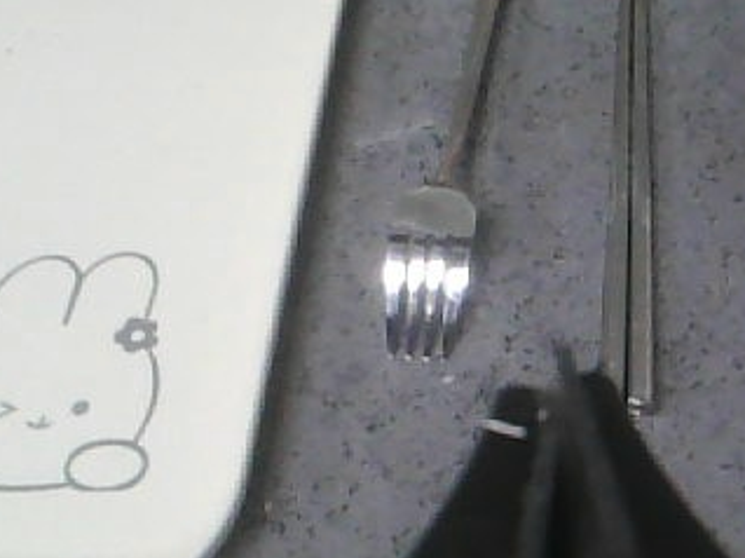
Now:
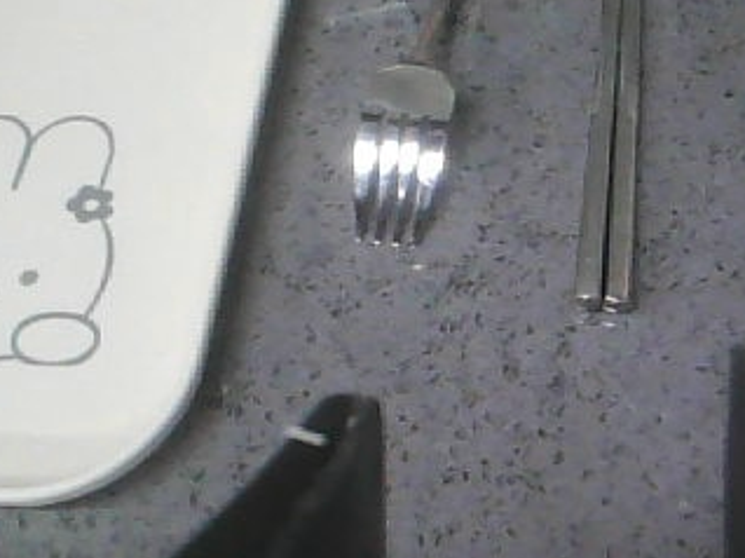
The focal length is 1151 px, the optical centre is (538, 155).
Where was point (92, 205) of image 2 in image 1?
[138, 335]
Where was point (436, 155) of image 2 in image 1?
[461, 271]
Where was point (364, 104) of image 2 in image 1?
[391, 226]
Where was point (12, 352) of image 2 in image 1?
[66, 480]
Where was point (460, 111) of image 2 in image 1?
[482, 228]
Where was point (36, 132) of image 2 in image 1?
[85, 270]
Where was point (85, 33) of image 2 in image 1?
[130, 174]
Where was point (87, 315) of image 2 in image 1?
[136, 441]
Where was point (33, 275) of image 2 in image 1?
[85, 405]
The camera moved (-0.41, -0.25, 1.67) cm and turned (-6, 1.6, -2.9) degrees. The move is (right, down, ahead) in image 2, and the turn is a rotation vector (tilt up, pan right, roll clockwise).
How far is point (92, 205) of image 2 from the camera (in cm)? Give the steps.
In image 1: (138, 335)
Lens distortion: small
Corrected for the turn = (138, 335) rotated by (6, -1.6, 2.9) degrees = (100, 193)
Shift in y = 193 − 205 = -12 px
Pixels from centre = 193 − 155 = 38 px
Depth = (focal length × move down − pixels from centre × move ahead) ÷ shift = (1151 × (-0.25) − 38 × 1.67) ÷ (-12) = (-287.75 − 63.46) ÷ (-12) = -351.21 ÷ (-12) = 29.3 cm
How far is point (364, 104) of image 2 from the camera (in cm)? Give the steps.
In image 1: (391, 226)
Lens distortion: small
Corrected for the turn = (391, 226) rotated by (6, -1.6, 2.9) degrees = (358, 97)
Shift in y = 97 − 104 = -7 px, too small to triangulate
Depth ≈ 31.8 cm
